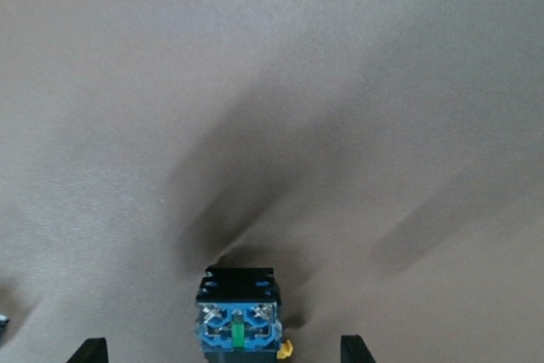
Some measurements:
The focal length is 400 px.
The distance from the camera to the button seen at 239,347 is 17 cm.
